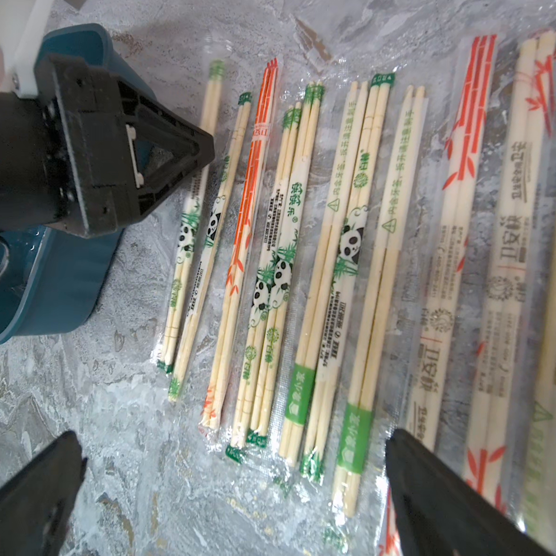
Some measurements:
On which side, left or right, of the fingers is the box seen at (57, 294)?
left
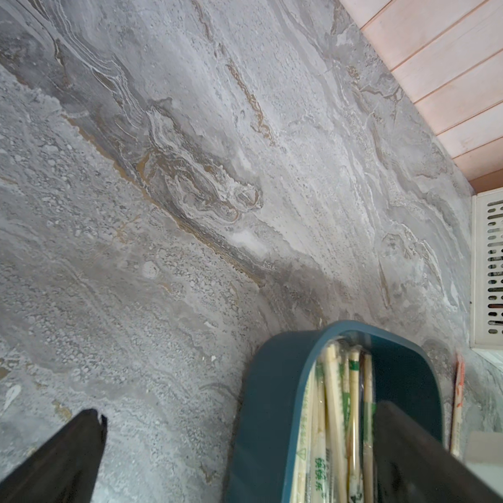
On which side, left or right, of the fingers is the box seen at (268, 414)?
right
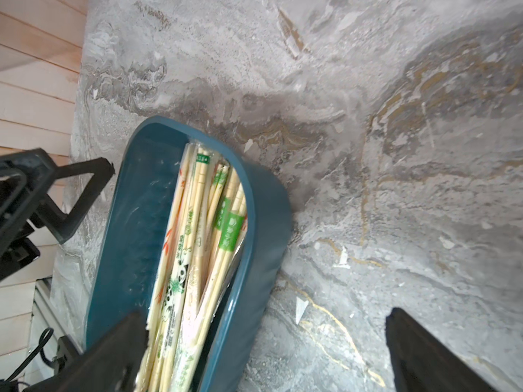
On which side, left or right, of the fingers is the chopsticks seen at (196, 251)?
left
